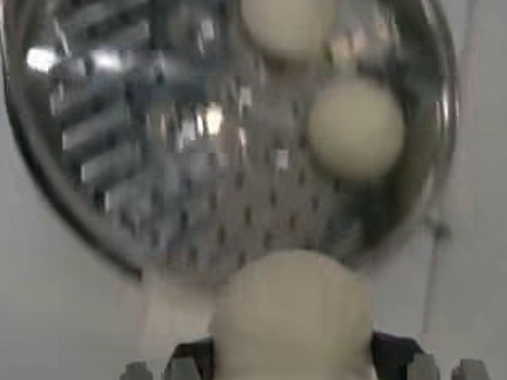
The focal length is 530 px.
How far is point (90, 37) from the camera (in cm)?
35.0
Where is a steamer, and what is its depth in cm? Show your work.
Position in the image: (124, 165)
Opposite edges: (7, 104), (457, 104)
Size in pixels = 457 − 7 = 450 px
Real size ≈ 29.1 cm
Depth = focal length × real size / size in pixels = 530 × 29.1 / 450 = 34.3 cm
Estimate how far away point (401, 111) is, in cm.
39.7
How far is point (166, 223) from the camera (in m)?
0.357
